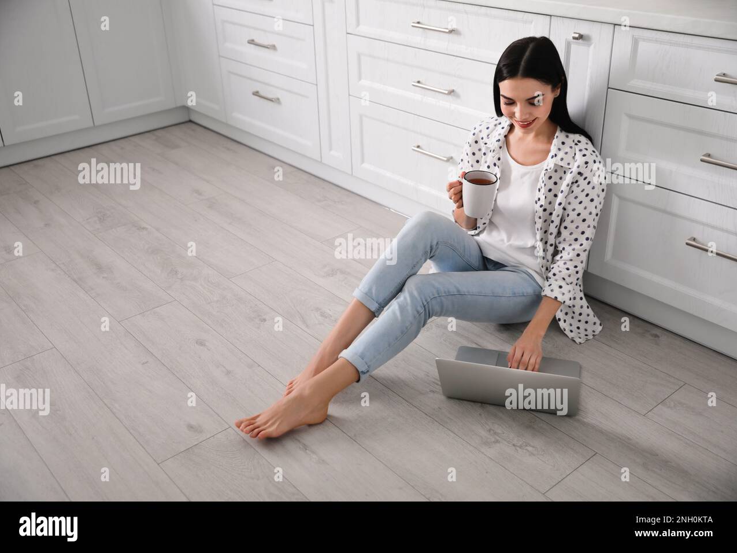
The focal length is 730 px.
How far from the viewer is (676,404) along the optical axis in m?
1.72

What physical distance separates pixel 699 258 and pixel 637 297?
0.82 ft

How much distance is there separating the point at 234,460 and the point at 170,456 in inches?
5.7

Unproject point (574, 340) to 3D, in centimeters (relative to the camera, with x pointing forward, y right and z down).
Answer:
(196, 55, 17)

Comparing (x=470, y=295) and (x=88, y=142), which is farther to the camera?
(x=88, y=142)

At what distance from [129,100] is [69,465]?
91.9 inches

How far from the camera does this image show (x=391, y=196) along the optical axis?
108 inches

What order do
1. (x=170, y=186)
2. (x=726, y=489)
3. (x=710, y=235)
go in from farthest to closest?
1. (x=170, y=186)
2. (x=710, y=235)
3. (x=726, y=489)

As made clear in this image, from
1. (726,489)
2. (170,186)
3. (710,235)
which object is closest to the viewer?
(726,489)

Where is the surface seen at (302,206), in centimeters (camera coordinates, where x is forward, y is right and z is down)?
(281, -25, -27)

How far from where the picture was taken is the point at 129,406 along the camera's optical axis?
1757 millimetres

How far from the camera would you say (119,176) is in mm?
3137

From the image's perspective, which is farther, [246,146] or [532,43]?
[246,146]

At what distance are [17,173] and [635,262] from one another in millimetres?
2597

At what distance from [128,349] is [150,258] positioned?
549mm

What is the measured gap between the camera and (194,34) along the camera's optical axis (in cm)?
337

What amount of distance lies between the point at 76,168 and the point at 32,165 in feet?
0.73

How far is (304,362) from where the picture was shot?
1903 millimetres

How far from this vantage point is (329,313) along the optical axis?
2115 mm

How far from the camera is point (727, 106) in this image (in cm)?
164

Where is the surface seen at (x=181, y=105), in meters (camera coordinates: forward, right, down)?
(3.67, -0.94, -0.86)

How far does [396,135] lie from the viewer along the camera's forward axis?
2.55 metres

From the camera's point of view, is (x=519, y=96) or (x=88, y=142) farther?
(x=88, y=142)
